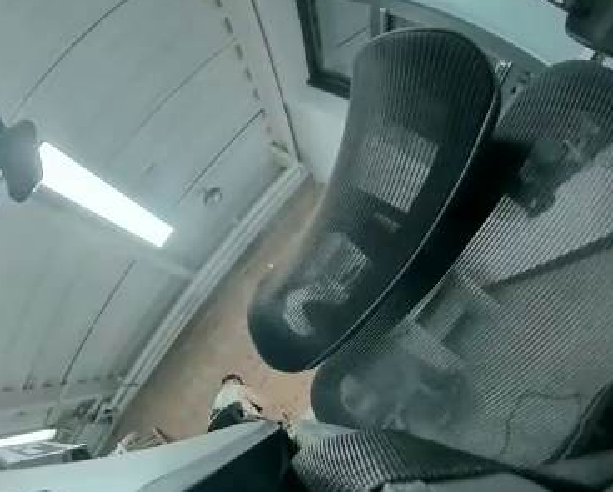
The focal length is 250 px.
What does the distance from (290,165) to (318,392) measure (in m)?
2.926

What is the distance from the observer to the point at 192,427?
7.908 ft

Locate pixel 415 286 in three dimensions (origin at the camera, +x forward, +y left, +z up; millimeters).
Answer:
(228, -103, -35)

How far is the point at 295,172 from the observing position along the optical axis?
301.1cm

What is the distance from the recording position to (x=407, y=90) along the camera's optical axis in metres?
0.180

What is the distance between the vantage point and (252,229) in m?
2.947

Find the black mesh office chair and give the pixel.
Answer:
(553,239)

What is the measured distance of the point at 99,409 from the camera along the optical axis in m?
2.196

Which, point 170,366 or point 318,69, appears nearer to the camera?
point 318,69

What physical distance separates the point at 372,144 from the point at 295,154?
121.40 inches

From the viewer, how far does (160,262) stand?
224.4cm

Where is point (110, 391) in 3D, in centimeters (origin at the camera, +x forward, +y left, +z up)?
(231.6, 251.7, -175.9)

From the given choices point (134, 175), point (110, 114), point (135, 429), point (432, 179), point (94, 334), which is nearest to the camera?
point (432, 179)

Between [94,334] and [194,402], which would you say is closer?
[94,334]

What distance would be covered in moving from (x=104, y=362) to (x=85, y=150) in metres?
2.521

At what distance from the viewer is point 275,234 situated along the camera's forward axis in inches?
124.58

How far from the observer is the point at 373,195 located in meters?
0.220

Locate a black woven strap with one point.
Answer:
(462, 457)

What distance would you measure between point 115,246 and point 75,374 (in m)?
1.857
